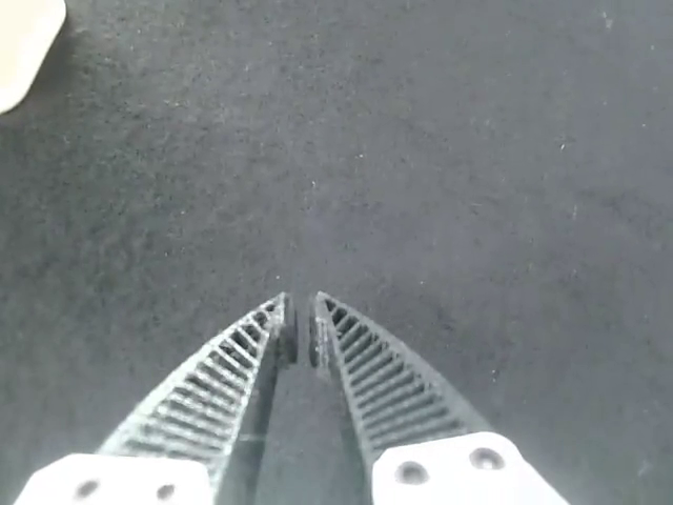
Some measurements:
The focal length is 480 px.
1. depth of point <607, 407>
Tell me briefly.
About 18.2 centimetres.
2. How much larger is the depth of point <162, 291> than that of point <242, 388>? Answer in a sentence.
Point <162, 291> sits 7.5 centimetres further back.
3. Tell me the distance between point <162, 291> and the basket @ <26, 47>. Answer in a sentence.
My estimate is 11.1 centimetres.
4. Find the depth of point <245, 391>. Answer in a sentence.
It's roughly 9.8 centimetres from the lens.
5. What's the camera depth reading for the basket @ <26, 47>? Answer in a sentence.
It's 18.6 centimetres away.
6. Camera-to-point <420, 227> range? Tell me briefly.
Depth: 19.7 centimetres.
